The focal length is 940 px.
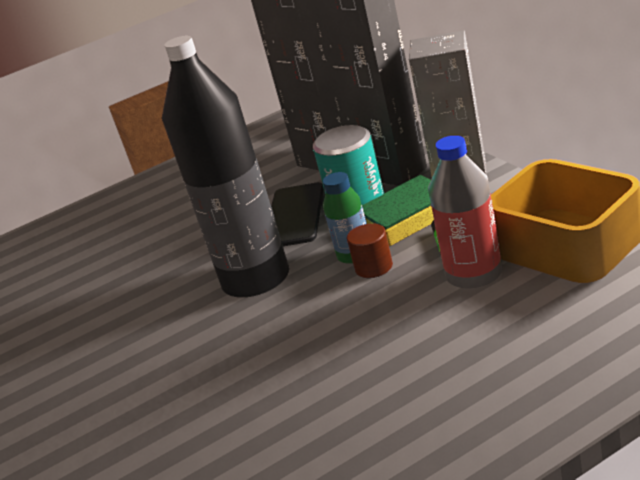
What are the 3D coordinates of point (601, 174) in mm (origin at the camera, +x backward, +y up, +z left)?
(-1047, 73, -315)

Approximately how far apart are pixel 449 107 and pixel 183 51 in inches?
13.88

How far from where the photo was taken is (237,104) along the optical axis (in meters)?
1.03

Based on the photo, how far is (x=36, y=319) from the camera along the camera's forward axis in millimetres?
1197

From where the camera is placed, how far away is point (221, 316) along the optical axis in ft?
3.62

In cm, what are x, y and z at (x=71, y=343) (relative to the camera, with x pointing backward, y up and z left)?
(-113.1, -12.5, 30.0)

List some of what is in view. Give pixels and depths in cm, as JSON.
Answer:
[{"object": "box", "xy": [446, 94], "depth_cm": 115.7}, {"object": "bottle", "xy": [341, 212], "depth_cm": 109.7}]

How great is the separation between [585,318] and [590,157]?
2198 mm

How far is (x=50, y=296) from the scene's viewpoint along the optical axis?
1.24 m

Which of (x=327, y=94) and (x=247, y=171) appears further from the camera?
(x=327, y=94)

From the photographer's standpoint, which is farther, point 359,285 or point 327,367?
point 359,285

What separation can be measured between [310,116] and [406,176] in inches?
6.44

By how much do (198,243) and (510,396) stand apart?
1.757ft

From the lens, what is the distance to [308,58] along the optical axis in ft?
4.09

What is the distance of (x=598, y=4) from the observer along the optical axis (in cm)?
412.4

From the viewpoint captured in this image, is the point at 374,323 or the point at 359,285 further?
the point at 359,285

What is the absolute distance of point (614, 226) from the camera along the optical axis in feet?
3.23

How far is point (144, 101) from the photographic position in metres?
3.26
